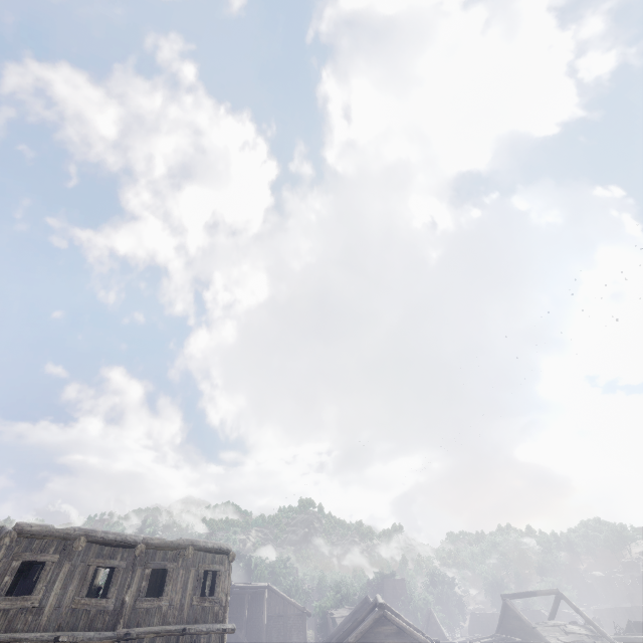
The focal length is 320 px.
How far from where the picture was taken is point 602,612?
5372 centimetres

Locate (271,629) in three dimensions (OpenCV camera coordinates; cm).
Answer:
(-615, 3810, 3978)

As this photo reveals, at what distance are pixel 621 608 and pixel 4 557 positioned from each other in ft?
262

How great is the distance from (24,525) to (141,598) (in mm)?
5088

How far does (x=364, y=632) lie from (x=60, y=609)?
54.9ft

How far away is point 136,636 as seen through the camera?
38.7ft

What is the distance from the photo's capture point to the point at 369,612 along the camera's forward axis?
76.6 feet

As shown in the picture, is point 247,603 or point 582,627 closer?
point 582,627

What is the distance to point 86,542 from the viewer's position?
40.4ft

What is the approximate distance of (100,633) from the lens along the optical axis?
11234mm

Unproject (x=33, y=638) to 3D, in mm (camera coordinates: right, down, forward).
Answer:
(-9051, 9967, 10109)

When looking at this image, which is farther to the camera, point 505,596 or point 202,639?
point 505,596

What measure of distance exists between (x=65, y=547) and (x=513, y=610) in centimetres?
3355

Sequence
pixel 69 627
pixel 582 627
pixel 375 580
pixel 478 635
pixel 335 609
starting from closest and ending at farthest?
pixel 69 627, pixel 582 627, pixel 335 609, pixel 478 635, pixel 375 580

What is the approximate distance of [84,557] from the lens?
12055 mm

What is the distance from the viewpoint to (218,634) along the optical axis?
13.7 metres

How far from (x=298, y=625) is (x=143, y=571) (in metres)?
39.3

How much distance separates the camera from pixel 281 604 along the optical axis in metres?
41.5

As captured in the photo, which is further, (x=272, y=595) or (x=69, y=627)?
(x=272, y=595)

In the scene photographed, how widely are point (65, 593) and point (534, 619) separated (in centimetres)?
7575

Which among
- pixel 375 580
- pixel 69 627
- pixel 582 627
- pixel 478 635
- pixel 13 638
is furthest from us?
pixel 375 580

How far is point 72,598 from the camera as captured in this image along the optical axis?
11273 mm

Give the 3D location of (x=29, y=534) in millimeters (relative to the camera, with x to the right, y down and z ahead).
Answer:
(-10241, 7491, 11281)
